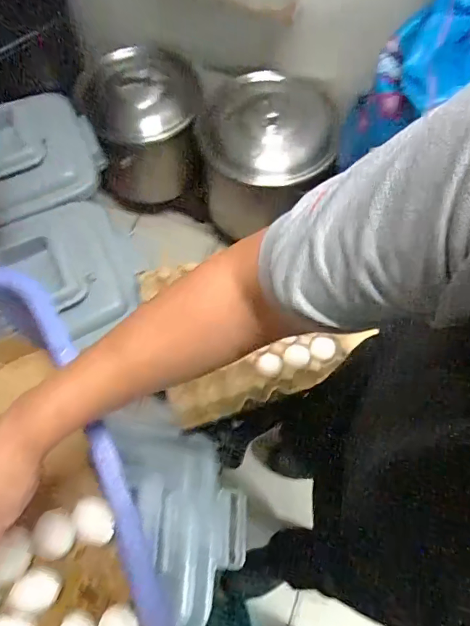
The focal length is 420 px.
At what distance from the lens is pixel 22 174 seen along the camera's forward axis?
889 millimetres

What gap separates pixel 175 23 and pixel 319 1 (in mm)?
377

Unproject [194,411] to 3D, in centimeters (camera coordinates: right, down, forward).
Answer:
(-6.5, 16.0, 68.4)

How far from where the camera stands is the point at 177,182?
1.313m

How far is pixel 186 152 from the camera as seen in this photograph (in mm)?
1203

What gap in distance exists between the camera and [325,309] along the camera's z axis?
0.262 metres

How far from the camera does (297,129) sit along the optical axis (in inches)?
44.28

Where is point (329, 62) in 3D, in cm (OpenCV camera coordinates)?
(28.9, -76.6, 129.4)

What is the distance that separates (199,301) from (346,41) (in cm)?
122.0

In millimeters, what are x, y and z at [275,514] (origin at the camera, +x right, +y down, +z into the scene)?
(113, 553, 1164)

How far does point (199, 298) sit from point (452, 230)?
7.61 inches

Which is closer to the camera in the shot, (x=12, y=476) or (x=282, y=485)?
(x=12, y=476)

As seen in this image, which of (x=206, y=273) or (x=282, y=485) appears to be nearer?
(x=206, y=273)

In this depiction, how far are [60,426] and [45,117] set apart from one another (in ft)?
2.792

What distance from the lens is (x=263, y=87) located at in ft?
3.894

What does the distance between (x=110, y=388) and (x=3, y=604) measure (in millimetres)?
317

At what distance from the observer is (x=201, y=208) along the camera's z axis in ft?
4.599

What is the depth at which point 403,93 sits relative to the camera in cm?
83.7

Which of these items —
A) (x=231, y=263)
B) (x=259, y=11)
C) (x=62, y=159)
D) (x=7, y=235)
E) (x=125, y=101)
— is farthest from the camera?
(x=125, y=101)

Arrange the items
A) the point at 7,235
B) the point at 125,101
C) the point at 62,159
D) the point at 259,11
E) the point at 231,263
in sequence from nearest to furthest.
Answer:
the point at 231,263 < the point at 7,235 < the point at 62,159 < the point at 259,11 < the point at 125,101

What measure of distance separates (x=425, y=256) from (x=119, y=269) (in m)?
0.806

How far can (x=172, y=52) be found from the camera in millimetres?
1220

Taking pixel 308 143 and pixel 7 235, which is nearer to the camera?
pixel 7 235
